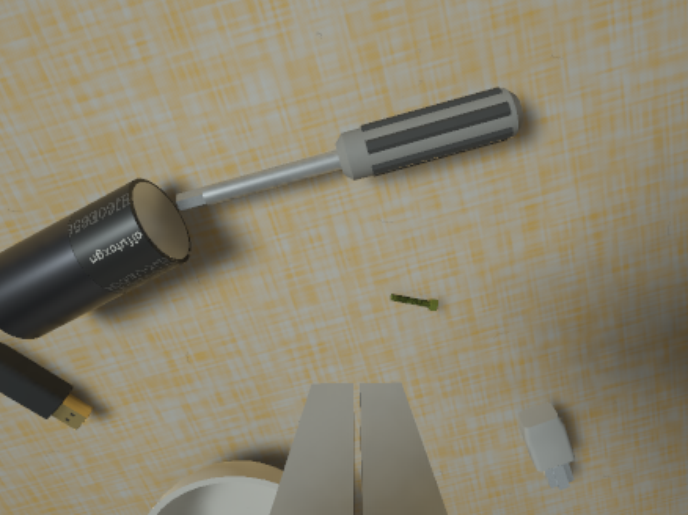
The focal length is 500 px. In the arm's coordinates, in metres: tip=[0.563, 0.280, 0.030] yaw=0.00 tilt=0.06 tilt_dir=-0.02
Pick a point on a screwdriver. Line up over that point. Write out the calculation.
Screwdriver: pixel (385, 145)
Spot straight below the gripper: (336, 190)
Gap right in the image ≈ 0.016 m
Gap up in the image ≈ 0.021 m
Image right, in the arm's axes = (cos(yaw), sin(yaw)) = (cos(0.00), sin(0.00)) = (1.000, 0.000)
Image up, in the arm's axes = (-sin(yaw), cos(yaw)) = (0.000, 1.000)
Move = gap right × image right + gap up × image up = 0.016 × (1.000, 0.000) + 0.021 × (0.000, 1.000) = (0.016, 0.021) m
Goal = tip + move = (0.563, 0.280) + (0.016, 0.021) = (0.579, 0.301) m
Length of the move = √(0.016² + 0.021²) = 0.026 m
Lined up before the move (within 0.02 m)? 0.026 ≥ 0.02, so no
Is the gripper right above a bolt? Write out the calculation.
Bolt: pixel (417, 302)
Spot straight below the gripper: (336, 190)
Gap right in the image ≈ 0.031 m
Gap up in the image ≈ -0.047 m
Image right, in the arm's axes = (cos(yaw), sin(yaw)) = (cos(0.00), sin(0.00)) = (1.000, 0.000)
Image up, in the arm's axes = (-sin(yaw), cos(yaw)) = (0.000, 1.000)
Move = gap right × image right + gap up × image up = 0.031 × (1.000, 0.000) + (-0.047) × (0.000, 1.000) = (0.031, -0.047) m
Goal = tip + move = (0.563, 0.280) + (0.031, -0.047) = (0.594, 0.233) m
Length of the move = √(0.031² + (-0.047)²) = 0.056 m
Lined up (within 0.02 m)? 0.056 ≥ 0.02, so no
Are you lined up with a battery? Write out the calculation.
Battery: pixel (84, 261)
Spot straight below the gripper: (336, 190)
Gap right in the image ≈ -0.081 m
Gap up in the image ≈ -0.010 m
Image right, in the arm's axes = (cos(yaw), sin(yaw)) = (cos(0.00), sin(0.00)) = (1.000, 0.000)
Image up, in the arm's axes = (-sin(yaw), cos(yaw)) = (0.000, 1.000)
Move = gap right × image right + gap up × image up = -0.081 × (1.000, 0.000) + (-0.010) × (0.000, 1.000) = (-0.081, -0.010) m
Goal = tip + move = (0.563, 0.280) + (-0.081, -0.010) = (0.482, 0.270) m
Length of the move = √((-0.081)² + (-0.010)²) = 0.082 m
Lined up (within 0.02 m)? 0.082 ≥ 0.02, so no
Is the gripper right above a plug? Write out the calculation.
Plug: pixel (27, 383)
Spot straight below the gripper: (336, 190)
Gap right in the image ≈ -0.124 m
Gap up in the image ≈ -0.072 m
Image right, in the arm's axes = (cos(yaw), sin(yaw)) = (cos(0.00), sin(0.00)) = (1.000, 0.000)
Image up, in the arm's axes = (-sin(yaw), cos(yaw)) = (0.000, 1.000)
Move = gap right × image right + gap up × image up = -0.124 × (1.000, 0.000) + (-0.072) × (0.000, 1.000) = (-0.124, -0.072) m
Goal = tip + move = (0.563, 0.280) + (-0.124, -0.072) = (0.439, 0.208) m
Length of the move = √((-0.124)² + (-0.072)²) = 0.143 m
Lined up (within 0.02 m)? 0.143 ≥ 0.02, so no
